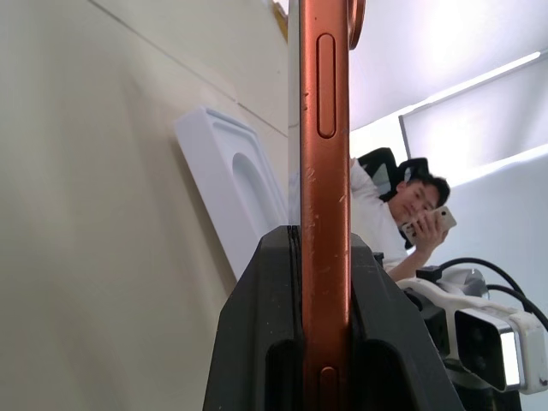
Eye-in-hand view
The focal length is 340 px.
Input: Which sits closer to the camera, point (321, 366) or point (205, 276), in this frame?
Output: Point (321, 366).
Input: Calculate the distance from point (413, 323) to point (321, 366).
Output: 1.9 centimetres.
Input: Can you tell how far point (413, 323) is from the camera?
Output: 6.1 centimetres.
